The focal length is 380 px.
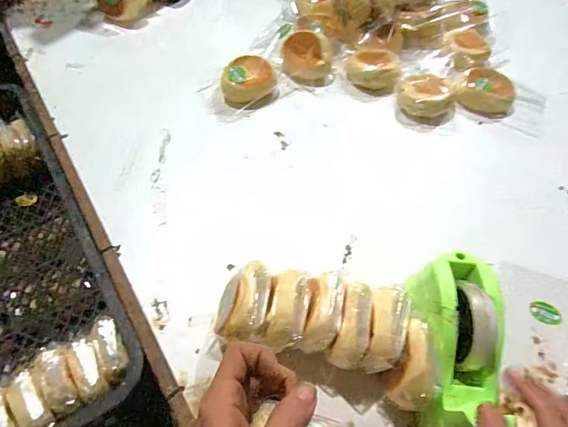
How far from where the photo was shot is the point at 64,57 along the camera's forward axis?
29.43 inches

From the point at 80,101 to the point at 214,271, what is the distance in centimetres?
41.7

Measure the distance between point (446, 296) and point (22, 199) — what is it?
0.719 metres

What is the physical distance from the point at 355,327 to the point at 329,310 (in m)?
0.033

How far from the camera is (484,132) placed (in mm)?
698

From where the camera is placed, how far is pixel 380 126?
0.667 m

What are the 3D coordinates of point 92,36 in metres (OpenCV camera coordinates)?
(-0.393, -0.363, 0.789)

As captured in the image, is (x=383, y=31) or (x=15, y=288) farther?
(x=383, y=31)

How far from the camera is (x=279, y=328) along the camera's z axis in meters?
0.407

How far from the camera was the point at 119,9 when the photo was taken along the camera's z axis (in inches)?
31.19

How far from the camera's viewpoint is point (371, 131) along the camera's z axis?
66.2 centimetres

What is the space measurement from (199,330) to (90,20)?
710 mm

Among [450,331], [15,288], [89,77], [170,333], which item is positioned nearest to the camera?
[450,331]

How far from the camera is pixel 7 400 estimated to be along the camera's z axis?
466 mm

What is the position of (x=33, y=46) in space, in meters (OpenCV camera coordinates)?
(-0.488, -0.324, 0.747)

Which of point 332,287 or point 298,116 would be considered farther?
point 298,116

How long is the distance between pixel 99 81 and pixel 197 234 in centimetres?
39.7

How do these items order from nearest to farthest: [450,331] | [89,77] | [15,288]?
1. [450,331]
2. [15,288]
3. [89,77]

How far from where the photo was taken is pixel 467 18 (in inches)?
32.22

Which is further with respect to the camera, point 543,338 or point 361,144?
point 361,144

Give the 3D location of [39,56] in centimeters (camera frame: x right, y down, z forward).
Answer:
(-46.9, -30.1, 73.7)

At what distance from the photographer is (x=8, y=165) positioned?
68.9 cm

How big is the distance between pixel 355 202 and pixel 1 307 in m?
0.593
